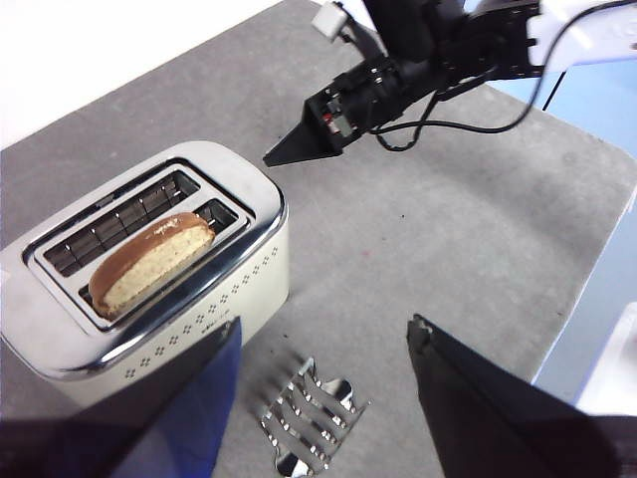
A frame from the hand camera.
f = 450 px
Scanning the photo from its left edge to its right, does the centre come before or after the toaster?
after
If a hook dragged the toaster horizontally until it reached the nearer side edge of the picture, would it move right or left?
left
